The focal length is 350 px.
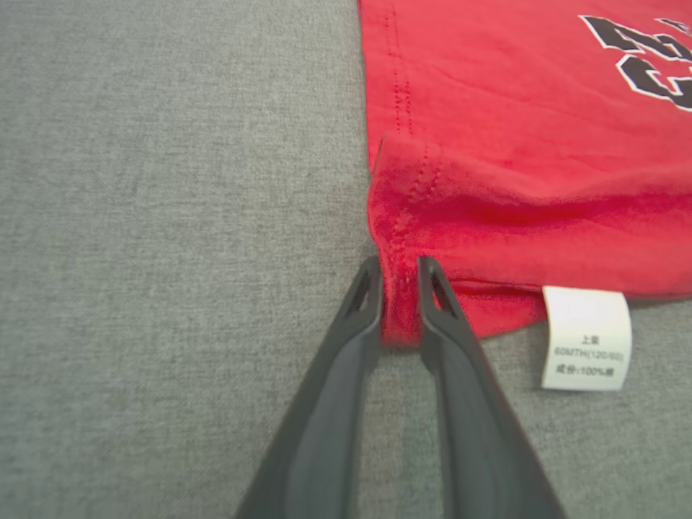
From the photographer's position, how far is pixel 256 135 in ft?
0.41

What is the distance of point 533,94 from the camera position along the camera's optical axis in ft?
0.48

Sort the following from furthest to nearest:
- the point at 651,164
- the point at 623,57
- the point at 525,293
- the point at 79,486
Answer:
the point at 623,57
the point at 651,164
the point at 525,293
the point at 79,486

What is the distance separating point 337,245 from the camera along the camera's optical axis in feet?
0.36

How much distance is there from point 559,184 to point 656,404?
0.270ft

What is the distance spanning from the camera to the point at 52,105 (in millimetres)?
127

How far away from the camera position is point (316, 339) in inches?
3.95

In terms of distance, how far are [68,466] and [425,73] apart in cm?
17.2

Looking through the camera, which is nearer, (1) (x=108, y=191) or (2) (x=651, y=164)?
(1) (x=108, y=191)

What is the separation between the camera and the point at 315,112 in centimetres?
13.2

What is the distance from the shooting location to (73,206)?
11.1 centimetres

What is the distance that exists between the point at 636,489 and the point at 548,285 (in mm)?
67

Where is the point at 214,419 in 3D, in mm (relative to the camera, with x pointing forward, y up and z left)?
(93, -40, 33)

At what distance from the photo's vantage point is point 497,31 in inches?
6.57

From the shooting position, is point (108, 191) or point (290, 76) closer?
point (108, 191)

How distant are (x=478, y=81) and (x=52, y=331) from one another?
176 mm

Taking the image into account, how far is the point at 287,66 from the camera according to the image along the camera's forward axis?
0.466 feet

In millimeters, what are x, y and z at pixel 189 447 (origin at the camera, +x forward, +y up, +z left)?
(91, -46, 38)

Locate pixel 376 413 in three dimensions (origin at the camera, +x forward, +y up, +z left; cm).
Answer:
(9.6, -4.2, -0.8)

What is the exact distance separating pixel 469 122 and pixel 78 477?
0.16 metres

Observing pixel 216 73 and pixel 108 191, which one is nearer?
pixel 108 191

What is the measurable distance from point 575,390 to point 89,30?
228mm

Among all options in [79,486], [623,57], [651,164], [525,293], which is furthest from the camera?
[623,57]
